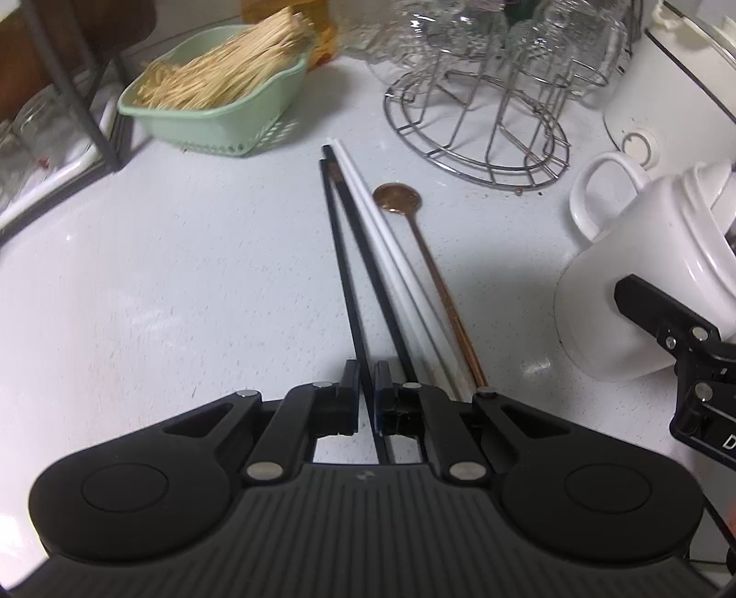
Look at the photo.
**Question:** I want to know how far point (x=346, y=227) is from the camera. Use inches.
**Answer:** Maybe 8.3 in.

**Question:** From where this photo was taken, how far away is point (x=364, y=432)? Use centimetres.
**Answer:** Roughly 16.1 cm.

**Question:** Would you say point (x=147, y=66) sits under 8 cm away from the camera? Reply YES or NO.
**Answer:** NO

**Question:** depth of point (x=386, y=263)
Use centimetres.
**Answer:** Roughly 20.1 cm from the viewpoint.

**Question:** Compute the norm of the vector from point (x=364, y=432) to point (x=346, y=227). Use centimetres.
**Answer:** They're about 12.0 cm apart.

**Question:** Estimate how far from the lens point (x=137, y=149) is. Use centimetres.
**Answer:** 24.1 cm, roughly.

